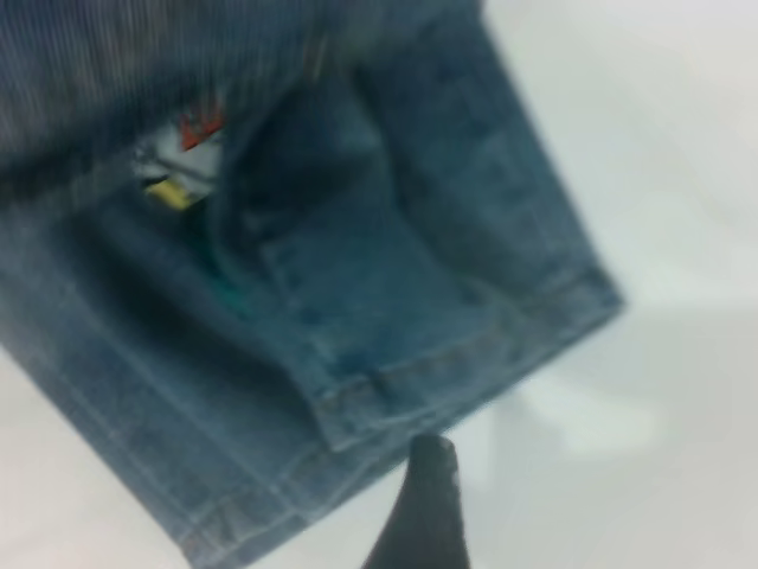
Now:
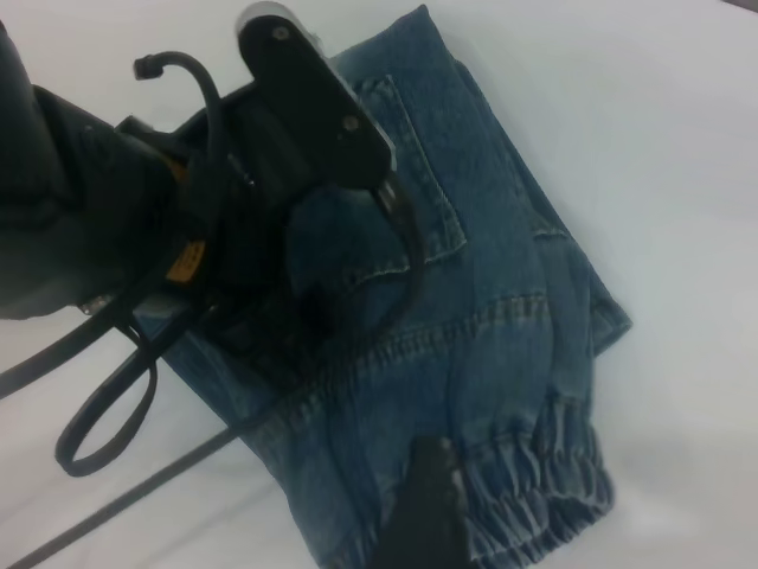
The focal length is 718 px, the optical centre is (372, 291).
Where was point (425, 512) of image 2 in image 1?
on the gripper
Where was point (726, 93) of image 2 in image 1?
out of view
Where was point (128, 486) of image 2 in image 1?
out of view
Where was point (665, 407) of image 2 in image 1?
[662, 325]
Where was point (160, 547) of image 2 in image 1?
out of view
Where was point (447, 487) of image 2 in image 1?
on the gripper
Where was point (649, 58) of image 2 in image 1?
out of view
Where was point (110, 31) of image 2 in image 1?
out of view
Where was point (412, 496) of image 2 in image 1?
on the gripper
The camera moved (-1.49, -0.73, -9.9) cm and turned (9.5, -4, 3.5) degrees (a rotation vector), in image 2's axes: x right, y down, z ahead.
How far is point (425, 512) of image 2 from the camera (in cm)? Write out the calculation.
Match in image 1: it moves with the camera, so can't triangulate
Depth by eye ≈ 9.9 cm
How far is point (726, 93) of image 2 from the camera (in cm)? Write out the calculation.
Match in image 1: out of view, so can't triangulate
Depth by eye ≈ 39.3 cm
